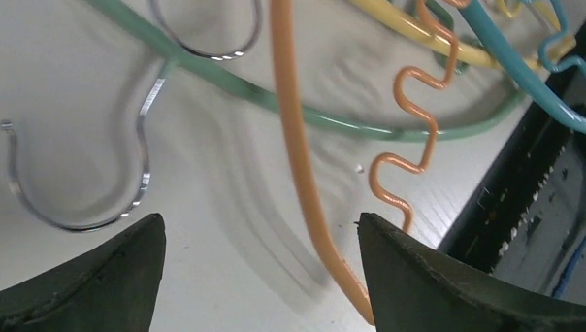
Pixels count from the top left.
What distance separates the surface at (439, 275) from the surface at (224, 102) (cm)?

~12.8 cm

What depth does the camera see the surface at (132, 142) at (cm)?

The camera is 16.8 cm from the surface at (132, 142).

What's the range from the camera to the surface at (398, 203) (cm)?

The depth is 20.5 cm.

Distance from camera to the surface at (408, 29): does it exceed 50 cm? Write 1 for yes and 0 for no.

0

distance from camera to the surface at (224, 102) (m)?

Approximately 0.189 m.

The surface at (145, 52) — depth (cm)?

It's 17.3 cm away.

